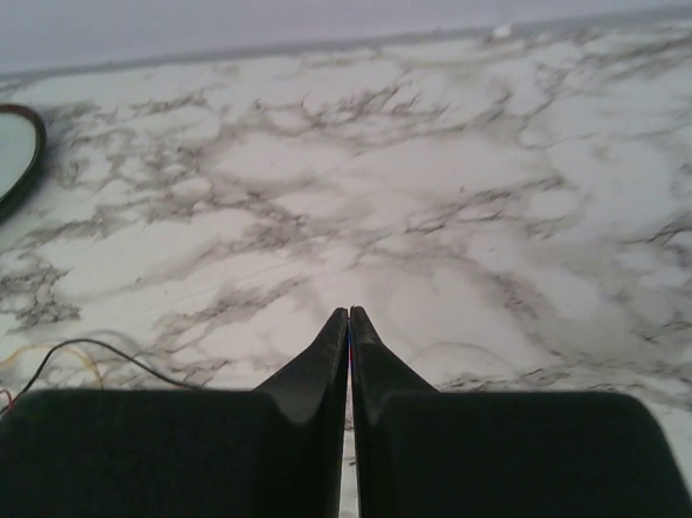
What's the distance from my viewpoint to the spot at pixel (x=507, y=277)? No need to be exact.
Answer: ~31 centimetres
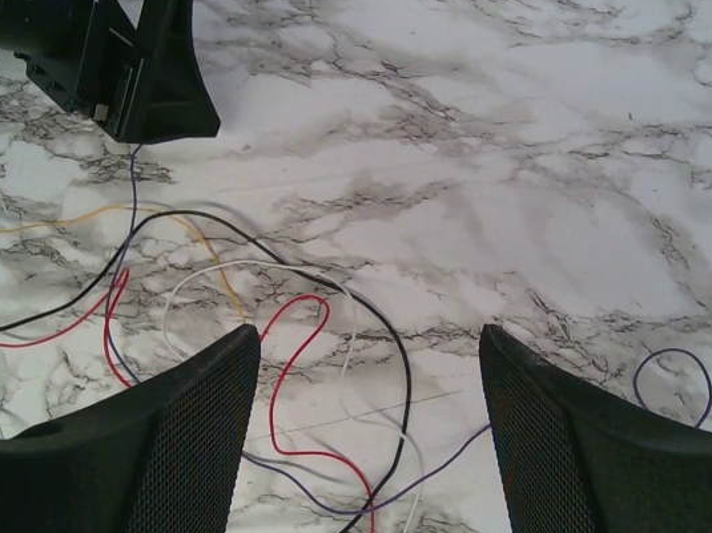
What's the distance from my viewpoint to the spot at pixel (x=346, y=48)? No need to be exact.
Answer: ~40 centimetres
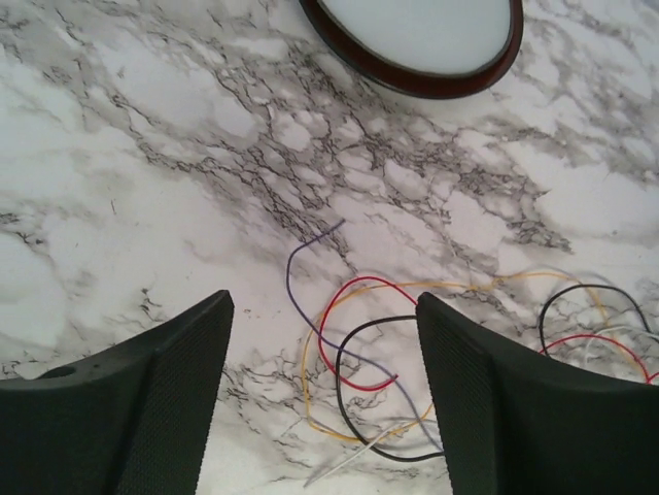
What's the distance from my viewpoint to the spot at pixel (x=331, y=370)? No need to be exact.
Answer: ~27 centimetres
